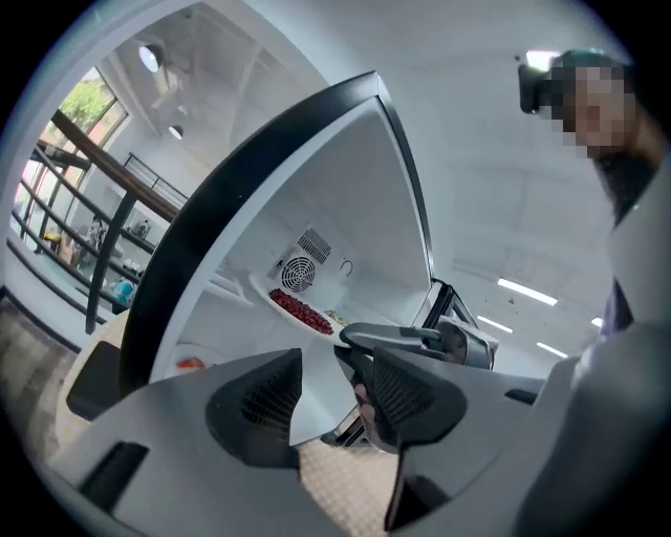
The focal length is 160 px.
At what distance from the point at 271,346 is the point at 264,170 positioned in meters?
0.387

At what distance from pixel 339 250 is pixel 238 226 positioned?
0.336 meters

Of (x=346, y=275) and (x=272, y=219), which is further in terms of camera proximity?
(x=346, y=275)

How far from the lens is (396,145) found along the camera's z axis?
124 mm

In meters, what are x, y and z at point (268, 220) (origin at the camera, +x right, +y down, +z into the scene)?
(-0.123, -0.087, 0.265)

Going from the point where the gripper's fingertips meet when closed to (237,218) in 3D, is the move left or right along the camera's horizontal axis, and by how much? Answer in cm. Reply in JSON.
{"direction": "left", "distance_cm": 5.6}

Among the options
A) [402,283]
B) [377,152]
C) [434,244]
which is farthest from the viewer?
[434,244]

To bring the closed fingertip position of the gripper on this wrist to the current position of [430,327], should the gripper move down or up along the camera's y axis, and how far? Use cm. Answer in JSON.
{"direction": "down", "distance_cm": 7.6}

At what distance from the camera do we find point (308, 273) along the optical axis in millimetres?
348

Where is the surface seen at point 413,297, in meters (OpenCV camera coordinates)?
(0.181, 0.067, 0.352)

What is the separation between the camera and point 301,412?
0.263 metres

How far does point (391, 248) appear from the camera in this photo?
29.6 cm

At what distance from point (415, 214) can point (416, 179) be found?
44 millimetres

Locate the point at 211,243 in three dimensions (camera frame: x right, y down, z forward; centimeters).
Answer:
(-5.9, -1.2, 6.2)

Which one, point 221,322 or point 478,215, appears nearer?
point 221,322

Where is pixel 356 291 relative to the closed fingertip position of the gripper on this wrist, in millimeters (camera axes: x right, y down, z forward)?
(48, 9, 335)

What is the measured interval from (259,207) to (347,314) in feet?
1.279

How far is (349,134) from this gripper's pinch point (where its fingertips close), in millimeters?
183

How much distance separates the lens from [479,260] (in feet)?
9.402

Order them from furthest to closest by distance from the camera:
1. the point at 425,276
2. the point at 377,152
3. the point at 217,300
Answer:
1. the point at 425,276
2. the point at 217,300
3. the point at 377,152

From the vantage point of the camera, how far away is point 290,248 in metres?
0.311

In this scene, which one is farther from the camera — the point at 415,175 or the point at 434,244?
the point at 434,244

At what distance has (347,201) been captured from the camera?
241mm

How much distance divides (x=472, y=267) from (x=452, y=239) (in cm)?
102.9

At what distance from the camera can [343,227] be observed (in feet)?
1.091

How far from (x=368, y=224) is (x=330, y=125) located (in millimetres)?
202

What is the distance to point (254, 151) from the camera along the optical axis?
61 millimetres
